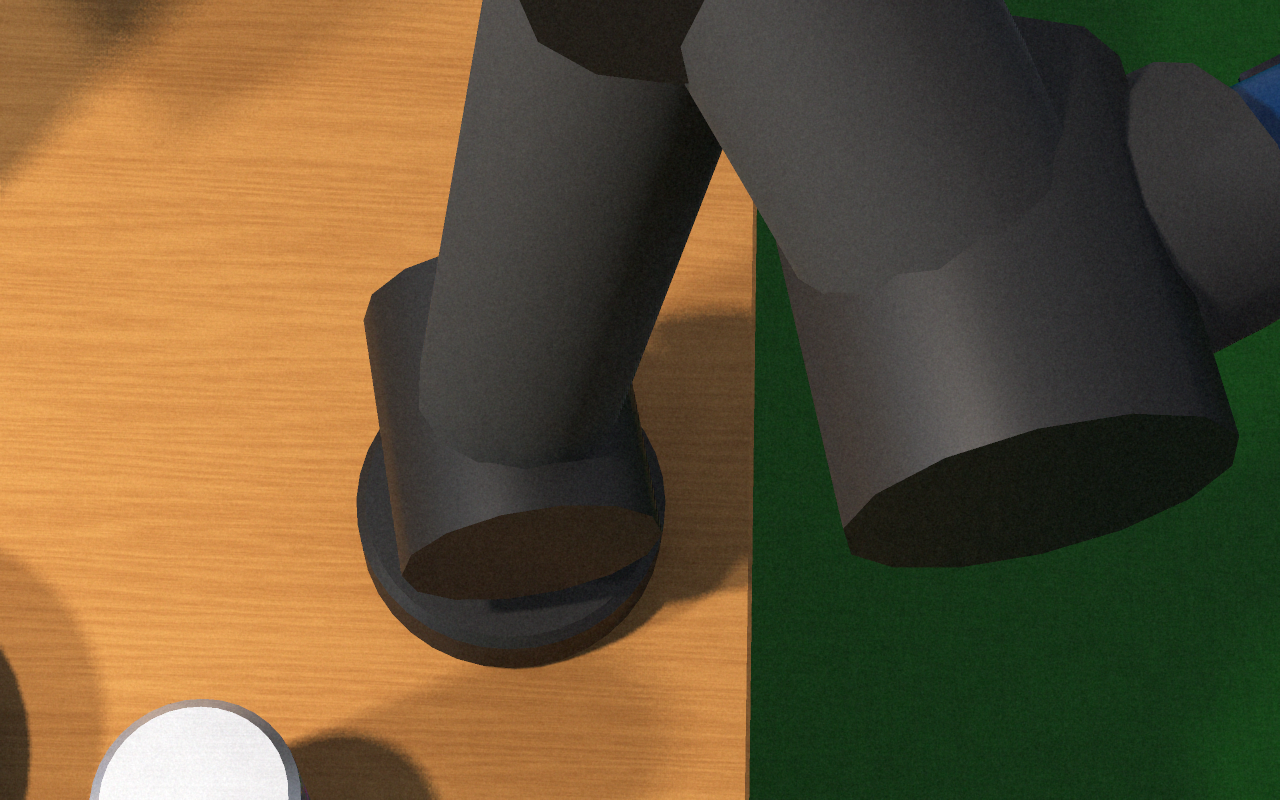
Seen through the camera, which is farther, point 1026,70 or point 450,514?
point 450,514

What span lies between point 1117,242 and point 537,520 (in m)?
0.311

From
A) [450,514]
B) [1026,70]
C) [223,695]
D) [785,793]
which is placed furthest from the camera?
[785,793]

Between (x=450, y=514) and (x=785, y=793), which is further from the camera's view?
(x=785, y=793)

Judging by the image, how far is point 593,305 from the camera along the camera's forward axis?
0.642m

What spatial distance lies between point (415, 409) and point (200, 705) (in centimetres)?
13.1

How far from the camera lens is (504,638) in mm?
860

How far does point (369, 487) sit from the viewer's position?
882 mm

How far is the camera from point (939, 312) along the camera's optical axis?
490mm

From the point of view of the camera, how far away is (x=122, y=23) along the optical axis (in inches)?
39.53

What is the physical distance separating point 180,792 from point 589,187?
0.301 m

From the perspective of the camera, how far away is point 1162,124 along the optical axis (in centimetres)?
52.1

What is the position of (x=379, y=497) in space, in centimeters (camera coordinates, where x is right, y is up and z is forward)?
(-10.7, -4.0, 88.0)

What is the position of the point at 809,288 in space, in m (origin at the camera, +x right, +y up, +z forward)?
(0.041, 0.027, 0.523)

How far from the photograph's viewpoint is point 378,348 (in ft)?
2.632

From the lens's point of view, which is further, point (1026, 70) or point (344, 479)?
point (344, 479)

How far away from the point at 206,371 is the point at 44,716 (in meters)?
0.164

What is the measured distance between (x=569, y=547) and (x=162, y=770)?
165 mm

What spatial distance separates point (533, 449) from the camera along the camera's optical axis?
739 mm

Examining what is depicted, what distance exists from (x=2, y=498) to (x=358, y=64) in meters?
0.259

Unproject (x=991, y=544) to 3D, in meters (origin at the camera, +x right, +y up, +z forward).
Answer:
(0.090, -0.037, 0.546)

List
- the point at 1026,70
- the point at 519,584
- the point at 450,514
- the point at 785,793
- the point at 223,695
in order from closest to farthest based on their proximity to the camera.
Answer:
1. the point at 1026,70
2. the point at 450,514
3. the point at 519,584
4. the point at 223,695
5. the point at 785,793

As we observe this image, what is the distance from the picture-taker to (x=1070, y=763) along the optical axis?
175.1 centimetres
